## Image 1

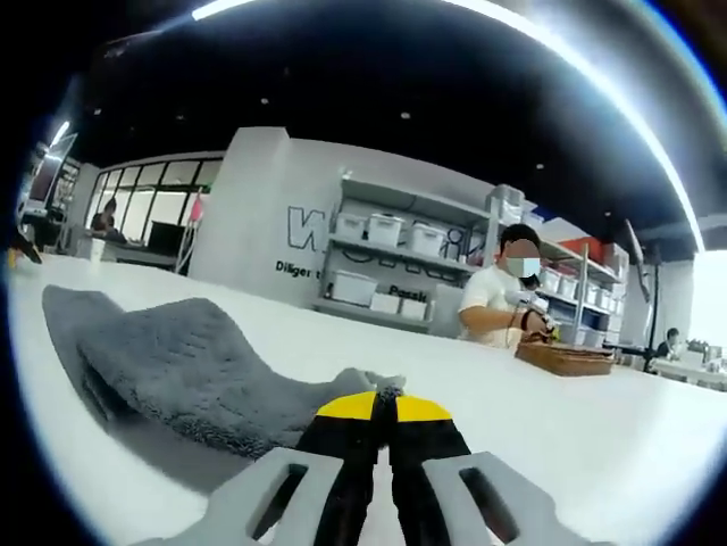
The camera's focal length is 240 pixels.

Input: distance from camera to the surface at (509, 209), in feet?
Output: Depth: 7.1 feet.
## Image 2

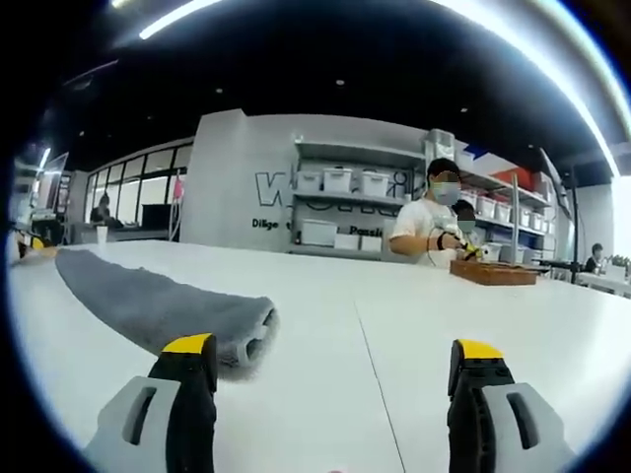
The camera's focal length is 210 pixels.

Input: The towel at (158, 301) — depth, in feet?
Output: Somewhere near 0.7 feet.
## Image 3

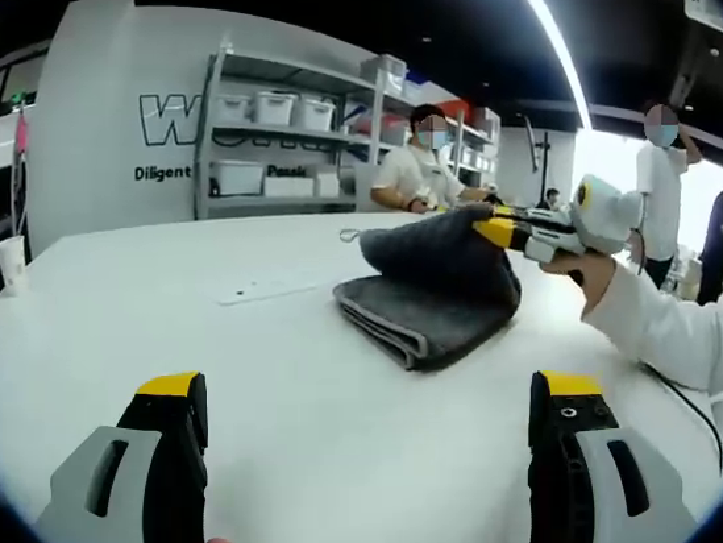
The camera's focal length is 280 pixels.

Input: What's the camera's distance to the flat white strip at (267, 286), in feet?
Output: Approximately 1.2 feet.
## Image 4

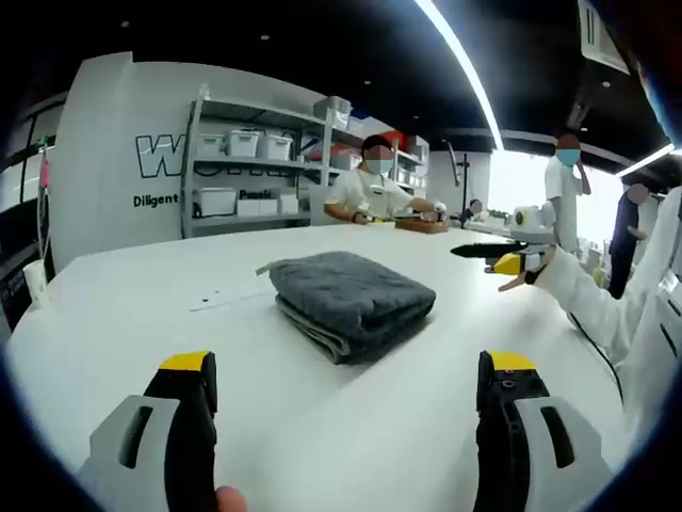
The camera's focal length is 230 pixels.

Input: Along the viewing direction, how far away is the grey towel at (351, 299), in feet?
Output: Approximately 0.7 feet.
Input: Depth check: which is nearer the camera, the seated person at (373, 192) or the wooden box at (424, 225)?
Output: The wooden box, it seems.
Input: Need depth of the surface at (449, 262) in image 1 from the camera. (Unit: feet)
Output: 6.7 feet from the camera.
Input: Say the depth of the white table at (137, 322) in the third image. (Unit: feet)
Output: It's roughly 0.8 feet from the lens.
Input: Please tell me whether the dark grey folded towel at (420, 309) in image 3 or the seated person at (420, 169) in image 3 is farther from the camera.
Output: The seated person, I'd say.
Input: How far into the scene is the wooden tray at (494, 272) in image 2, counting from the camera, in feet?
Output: 1.7 feet or so.
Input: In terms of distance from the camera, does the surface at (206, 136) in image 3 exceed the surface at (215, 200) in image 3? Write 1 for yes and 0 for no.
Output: 0
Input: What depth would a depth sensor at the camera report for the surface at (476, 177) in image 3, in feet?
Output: Looks like 15.2 feet.
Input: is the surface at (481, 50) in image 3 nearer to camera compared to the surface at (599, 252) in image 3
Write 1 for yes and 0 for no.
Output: 0
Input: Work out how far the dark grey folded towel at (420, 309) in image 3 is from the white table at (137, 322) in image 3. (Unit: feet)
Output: That's roughly 1.1 feet.
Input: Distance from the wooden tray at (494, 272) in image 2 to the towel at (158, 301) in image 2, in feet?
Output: roughly 2.8 feet
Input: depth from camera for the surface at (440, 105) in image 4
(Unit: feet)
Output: Somewhere near 10.9 feet.
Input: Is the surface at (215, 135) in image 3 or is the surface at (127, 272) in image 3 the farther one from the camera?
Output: The surface at (215, 135) in image 3 is farther.
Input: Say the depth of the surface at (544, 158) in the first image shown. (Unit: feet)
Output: It's roughly 6.7 feet from the lens.
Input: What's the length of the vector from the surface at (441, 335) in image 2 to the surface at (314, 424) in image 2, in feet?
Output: Straight line: 0.7 feet.
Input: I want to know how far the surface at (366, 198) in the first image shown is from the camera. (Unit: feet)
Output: The camera is 8.0 feet from the surface at (366, 198) in the first image shown.
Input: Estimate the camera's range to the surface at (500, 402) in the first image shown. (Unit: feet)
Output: Roughly 1.0 feet from the viewpoint.
